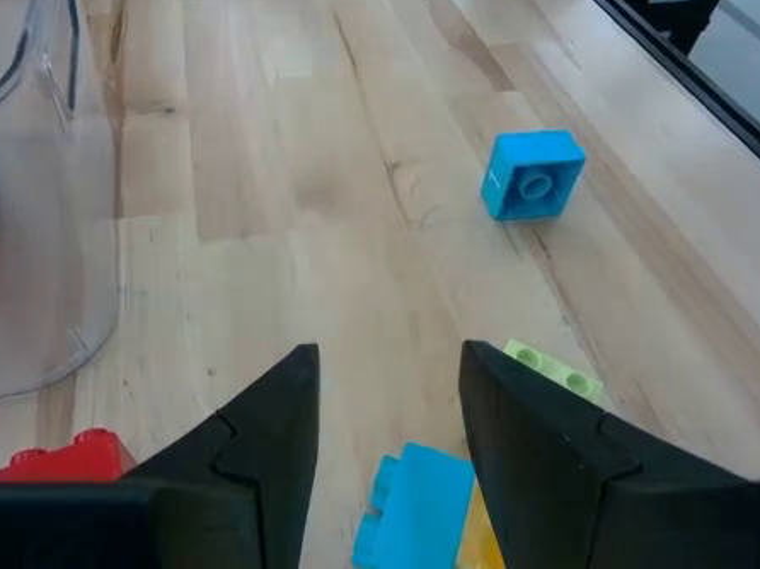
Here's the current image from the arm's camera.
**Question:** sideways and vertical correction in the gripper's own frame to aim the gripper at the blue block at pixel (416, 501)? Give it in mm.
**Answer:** 8mm right, 45mm down.

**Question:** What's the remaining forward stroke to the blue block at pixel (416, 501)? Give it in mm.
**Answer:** 11mm.

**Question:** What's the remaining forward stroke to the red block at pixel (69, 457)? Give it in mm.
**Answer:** 18mm.

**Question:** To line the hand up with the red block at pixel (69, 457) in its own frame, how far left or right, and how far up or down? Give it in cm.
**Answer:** 8.0cm left, 3.8cm down.

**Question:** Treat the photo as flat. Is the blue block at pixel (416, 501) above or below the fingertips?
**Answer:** Below.

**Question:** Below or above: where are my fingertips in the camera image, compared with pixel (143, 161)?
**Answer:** Below.

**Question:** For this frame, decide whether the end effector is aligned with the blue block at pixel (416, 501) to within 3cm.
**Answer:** No.

